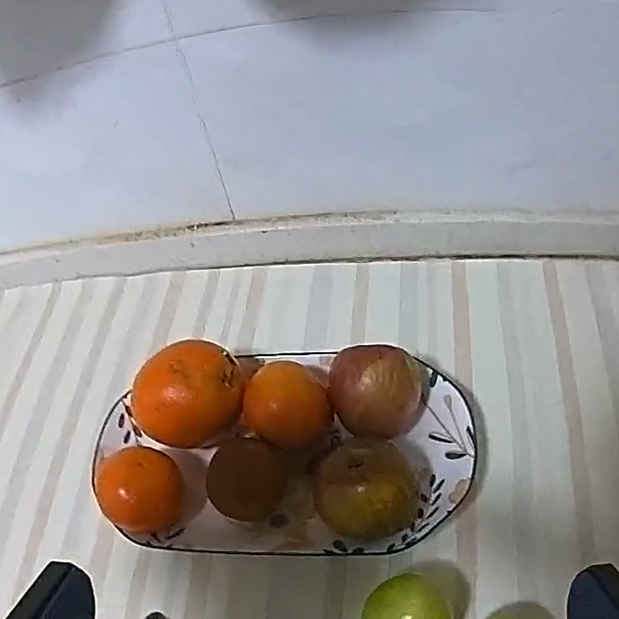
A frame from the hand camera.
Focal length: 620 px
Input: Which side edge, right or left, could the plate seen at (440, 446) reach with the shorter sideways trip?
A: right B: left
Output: A
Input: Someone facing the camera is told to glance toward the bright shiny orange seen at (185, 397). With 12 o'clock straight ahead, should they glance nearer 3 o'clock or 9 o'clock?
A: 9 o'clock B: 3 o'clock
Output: B
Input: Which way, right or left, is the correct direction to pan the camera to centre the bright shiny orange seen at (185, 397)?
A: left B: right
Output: A
